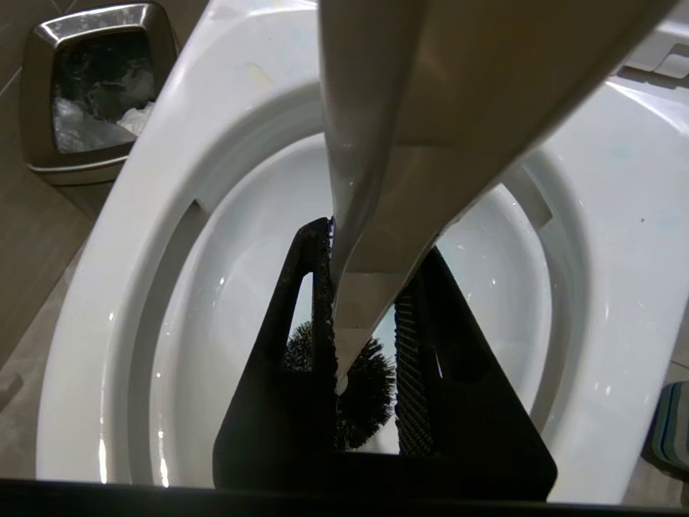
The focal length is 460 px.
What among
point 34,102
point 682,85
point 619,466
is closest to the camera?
point 619,466

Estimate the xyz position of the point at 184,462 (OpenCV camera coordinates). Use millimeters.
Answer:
(-113, 142, 315)

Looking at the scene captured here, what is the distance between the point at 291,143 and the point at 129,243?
0.523 ft

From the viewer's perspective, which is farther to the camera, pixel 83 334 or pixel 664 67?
pixel 664 67

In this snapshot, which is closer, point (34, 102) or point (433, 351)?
point (433, 351)

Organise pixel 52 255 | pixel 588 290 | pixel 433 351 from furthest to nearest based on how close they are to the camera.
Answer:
1. pixel 52 255
2. pixel 588 290
3. pixel 433 351

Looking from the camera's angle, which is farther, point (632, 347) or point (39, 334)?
point (39, 334)

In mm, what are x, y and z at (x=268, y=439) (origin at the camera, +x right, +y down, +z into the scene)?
(-12, 27, 69)

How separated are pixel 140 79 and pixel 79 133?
5.46 inches

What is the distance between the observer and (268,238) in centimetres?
42.4

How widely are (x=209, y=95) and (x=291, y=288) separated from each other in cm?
28.7

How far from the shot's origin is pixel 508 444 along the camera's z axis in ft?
0.23

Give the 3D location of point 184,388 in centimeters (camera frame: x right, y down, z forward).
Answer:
(-12.2, 9.8, 34.2)

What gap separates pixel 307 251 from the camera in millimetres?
108

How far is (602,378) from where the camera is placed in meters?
0.28

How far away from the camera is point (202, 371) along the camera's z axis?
36.2 centimetres

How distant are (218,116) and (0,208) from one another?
43.9cm

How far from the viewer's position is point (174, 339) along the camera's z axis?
1.128 feet

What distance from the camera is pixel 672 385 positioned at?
61.3 centimetres

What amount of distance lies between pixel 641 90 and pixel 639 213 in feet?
0.31

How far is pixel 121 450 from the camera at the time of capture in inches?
10.63

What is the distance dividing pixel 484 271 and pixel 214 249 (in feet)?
0.76

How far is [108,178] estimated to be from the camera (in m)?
0.48
